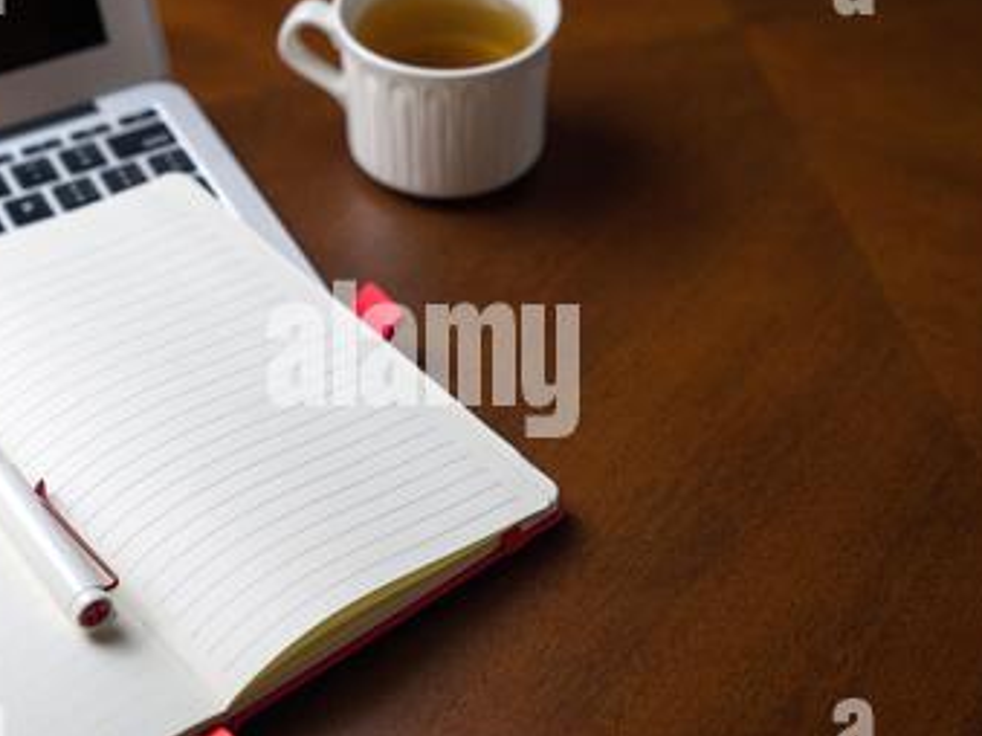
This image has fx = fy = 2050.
Roughly how far is the cup handle at [305, 53] from the white teacup at [427, 99] in the actual scene (cm)? Number only. 6.4
Any idea how wide the cup handle at [305, 53] is (cm)? Number only. 2.3
which is nearer, the pen at [4, 488] or the cup handle at [305, 53] pen
